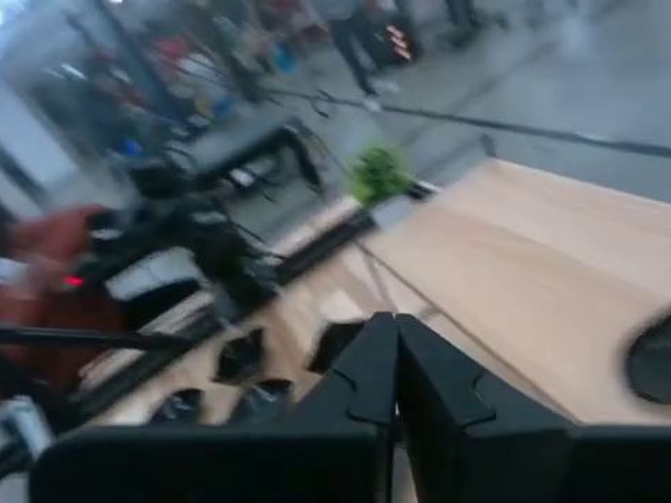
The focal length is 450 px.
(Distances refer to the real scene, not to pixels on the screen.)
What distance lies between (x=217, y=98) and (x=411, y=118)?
259.5 cm

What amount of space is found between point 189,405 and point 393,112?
385.4 centimetres

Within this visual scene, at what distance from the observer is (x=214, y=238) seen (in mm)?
749

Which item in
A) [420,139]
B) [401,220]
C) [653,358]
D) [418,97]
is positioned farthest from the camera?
[418,97]

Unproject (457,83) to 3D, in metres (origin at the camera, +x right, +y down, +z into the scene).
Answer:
(1.063, -1.460, 3.912)

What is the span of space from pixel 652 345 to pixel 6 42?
14.560 ft

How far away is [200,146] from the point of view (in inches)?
57.22

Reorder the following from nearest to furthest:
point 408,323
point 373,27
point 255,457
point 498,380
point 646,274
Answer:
point 255,457 < point 498,380 < point 408,323 < point 646,274 < point 373,27

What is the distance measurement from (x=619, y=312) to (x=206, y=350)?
0.63m

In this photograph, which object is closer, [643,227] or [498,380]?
[498,380]

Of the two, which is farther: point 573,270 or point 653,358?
point 573,270

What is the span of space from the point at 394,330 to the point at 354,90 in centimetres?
482.6

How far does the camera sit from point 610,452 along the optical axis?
3.5 cm

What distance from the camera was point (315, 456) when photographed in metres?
0.04

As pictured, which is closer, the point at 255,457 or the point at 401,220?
the point at 255,457

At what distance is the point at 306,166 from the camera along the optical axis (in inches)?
62.24

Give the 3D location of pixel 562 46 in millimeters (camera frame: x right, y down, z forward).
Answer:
(1949, -1756, 3823)

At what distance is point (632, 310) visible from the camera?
294mm

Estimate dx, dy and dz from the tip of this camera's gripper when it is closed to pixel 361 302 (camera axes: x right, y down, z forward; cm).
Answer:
(2.5, 5.7, 57.4)

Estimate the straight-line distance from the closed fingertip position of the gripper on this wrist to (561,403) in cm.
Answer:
21.1

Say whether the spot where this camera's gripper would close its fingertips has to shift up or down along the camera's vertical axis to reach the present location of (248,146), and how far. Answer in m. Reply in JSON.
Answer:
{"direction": "up", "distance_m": 0.307}

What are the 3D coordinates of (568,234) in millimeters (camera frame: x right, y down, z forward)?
(200, -15, 382)

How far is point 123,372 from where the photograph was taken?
0.80 meters

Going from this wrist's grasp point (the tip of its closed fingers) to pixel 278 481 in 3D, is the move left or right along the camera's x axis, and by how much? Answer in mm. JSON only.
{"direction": "left", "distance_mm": 19}

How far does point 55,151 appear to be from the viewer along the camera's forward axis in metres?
3.81

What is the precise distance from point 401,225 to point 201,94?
4.229 feet

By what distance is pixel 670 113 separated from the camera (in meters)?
2.43
